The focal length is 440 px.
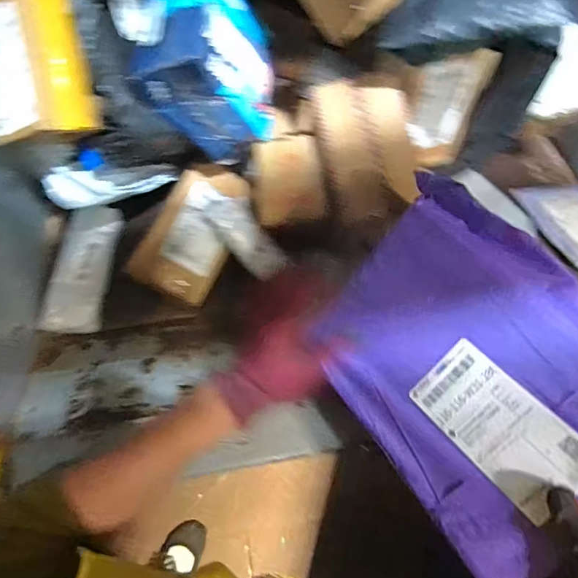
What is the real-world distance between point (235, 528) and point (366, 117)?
3.554 ft

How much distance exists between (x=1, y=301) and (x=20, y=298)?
43mm

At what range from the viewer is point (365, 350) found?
0.461m

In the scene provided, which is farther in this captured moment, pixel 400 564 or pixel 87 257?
pixel 400 564

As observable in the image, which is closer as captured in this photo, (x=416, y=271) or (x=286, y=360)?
(x=286, y=360)

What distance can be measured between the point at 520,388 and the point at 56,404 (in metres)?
0.493

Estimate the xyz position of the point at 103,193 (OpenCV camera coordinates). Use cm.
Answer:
(-26.6, -13.7, 58.9)

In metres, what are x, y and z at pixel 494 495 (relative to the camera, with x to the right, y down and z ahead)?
(0.162, 0.164, 0.408)

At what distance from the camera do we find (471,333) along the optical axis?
16.75 inches

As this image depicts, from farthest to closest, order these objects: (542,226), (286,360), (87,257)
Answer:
(542,226) → (87,257) → (286,360)

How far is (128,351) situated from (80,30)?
41.6cm

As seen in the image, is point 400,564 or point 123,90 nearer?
point 123,90

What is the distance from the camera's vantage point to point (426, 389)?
441 mm

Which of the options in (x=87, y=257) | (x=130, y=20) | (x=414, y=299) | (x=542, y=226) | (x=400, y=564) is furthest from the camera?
(x=400, y=564)

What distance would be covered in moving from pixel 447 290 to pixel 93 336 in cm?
48.1

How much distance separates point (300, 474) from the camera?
1263 mm

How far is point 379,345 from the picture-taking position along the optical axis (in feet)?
1.499

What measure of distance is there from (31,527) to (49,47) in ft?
1.509

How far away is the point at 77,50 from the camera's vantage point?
455mm

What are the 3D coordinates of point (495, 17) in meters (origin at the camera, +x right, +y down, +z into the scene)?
(0.208, -0.282, 0.466)

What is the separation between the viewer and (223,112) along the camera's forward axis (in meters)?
0.549

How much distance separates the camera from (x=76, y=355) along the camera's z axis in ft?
1.971

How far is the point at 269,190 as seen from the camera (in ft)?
1.994
